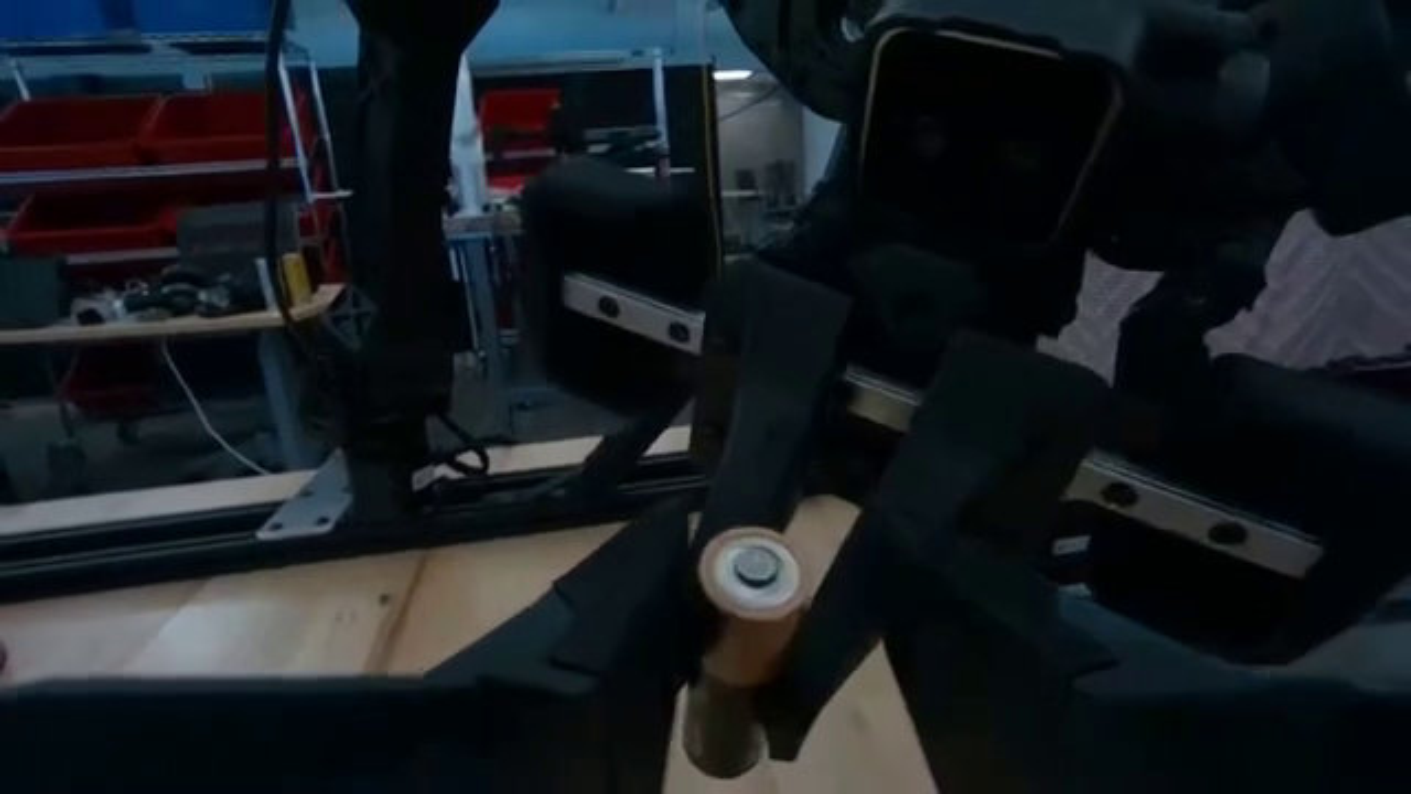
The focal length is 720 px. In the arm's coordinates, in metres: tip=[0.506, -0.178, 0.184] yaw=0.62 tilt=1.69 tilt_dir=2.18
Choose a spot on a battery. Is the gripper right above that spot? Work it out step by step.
Battery: at (739, 629)
Where the gripper would land: below the image
Offset right in the image ≈ -0.006 m
Offset up in the image ≈ -0.023 m, ignoring height (the point only appears above the landing spot because of the viewpoint)
Image right, in the arm's axes = (cos(yaw), sin(yaw)) = (cos(0.62), sin(0.62)) = (0.814, 0.581)
Image up, in the arm's axes = (-sin(yaw), cos(yaw)) = (-0.581, 0.814)
Move = offset right × image right + offset up × image up = -0.006 × (0.814, 0.581) + (-0.023) × (-0.581, 0.814) = (0.008, -0.022) m
New position = tip + move = (0.506, -0.178) + (0.008, -0.022) = (0.514, -0.200) m
Distance to move = √(0.008² + (-0.022)²) = 0.023 m
Lined up (within 0.02 m)? 0.023 ≥ 0.02, so no
